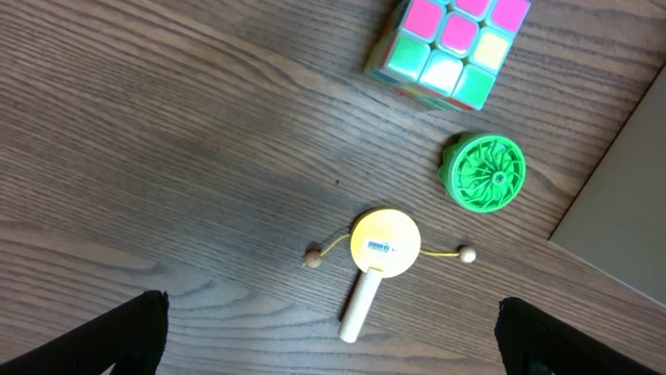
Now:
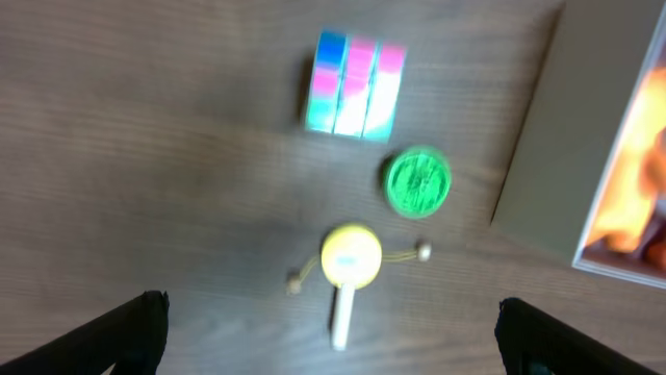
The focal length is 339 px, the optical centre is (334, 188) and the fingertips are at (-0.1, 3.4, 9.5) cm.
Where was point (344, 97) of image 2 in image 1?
[443, 39]
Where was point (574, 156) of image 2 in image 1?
out of view
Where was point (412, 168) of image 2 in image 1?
[487, 152]
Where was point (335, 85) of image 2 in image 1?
[437, 19]
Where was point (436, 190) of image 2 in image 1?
[506, 185]
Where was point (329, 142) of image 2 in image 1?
[391, 105]
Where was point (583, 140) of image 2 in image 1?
out of view
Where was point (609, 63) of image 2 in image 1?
out of view
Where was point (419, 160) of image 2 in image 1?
[497, 146]
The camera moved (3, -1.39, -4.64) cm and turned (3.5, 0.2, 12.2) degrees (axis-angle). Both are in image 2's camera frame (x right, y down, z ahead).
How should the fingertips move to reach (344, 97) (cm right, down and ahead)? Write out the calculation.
In image 1: (443, 39)
Lens distortion: small
Without the rotation = (443, 39) rotated by (-3.5, -0.2, -12.2) degrees = (408, 44)
Disparity in x = 408 - 344 = 64 px
Pixels from centre = 408 - 334 = 74 px
Depth = (focal length · move right - pixels from centre · move ahead) / disparity = (339 · 3 - 74 · (-4.64)) / 64 = (1017 - (-343.36)) / 64 = 1360.36 / 64 = 21.3 cm
Right of the camera = (x - centre x) · depth / focal length = (344 - 334) · 21.3 / 339 = 0.6 cm
Down from the camera = (y - centre y) · depth / focal length = (97 - 188) · 21.3 / 339 = -5.7 cm
Offset = (right, down, depth) - fingertips = (0.6, -5.7, 21.3) - (-0.1, 3.4, 9.5) = (0.7, -9.1, 11.8) cm
Would the fingertips close on that exact spot? no
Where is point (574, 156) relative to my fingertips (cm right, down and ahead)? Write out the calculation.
In image 1: out of view, so can't triangulate
Depth by eye ≈ 22.8 cm
Right of the camera ≈ 16.3 cm
Down from the camera ≈ -2.2 cm
Offset = (right, down, depth) - fingertips = (16.3, -2.2, 22.8) - (-0.1, 3.4, 9.5) = (16.4, -5.6, 13.3) cm
Would the fingertips close on that exact spot? no
